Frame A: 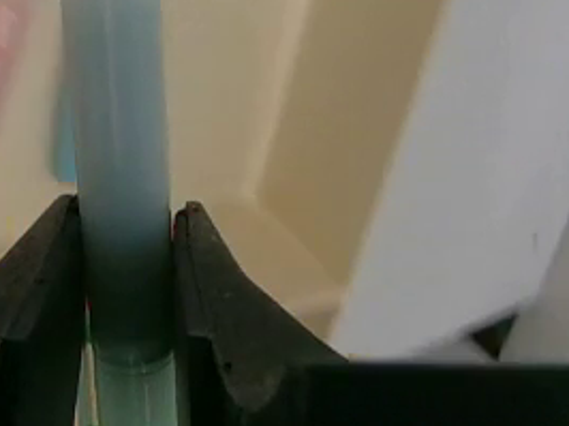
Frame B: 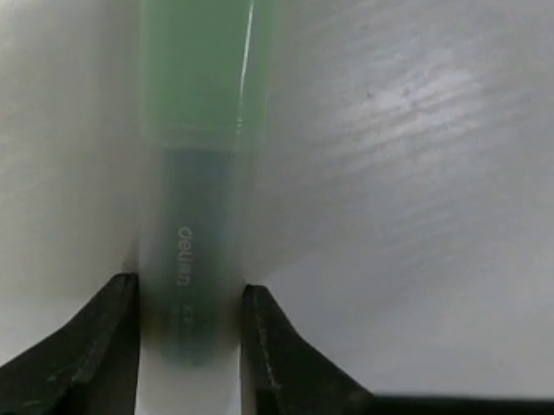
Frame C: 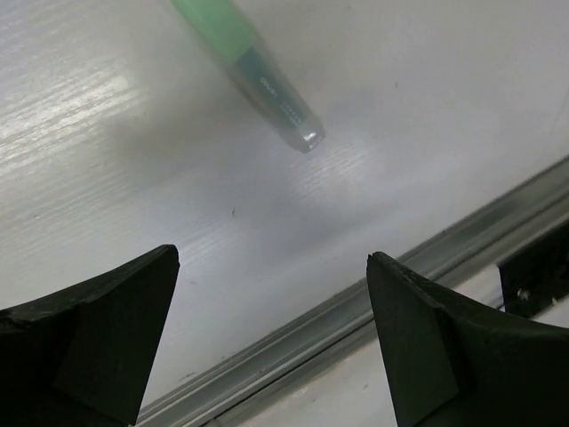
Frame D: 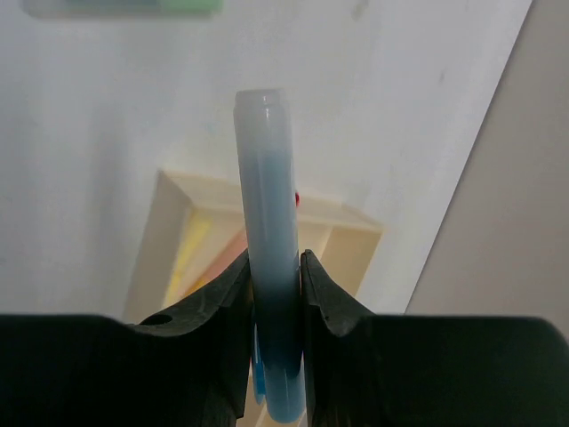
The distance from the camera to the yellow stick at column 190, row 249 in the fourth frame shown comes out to 12.6 inches.
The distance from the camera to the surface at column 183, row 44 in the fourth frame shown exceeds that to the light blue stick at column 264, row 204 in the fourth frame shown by 5.8 inches.
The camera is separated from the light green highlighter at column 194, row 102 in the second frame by 4.7 inches.
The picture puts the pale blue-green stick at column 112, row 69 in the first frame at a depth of 4.5 inches.
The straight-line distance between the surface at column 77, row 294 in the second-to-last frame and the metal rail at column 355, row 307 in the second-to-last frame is 10.1 inches.
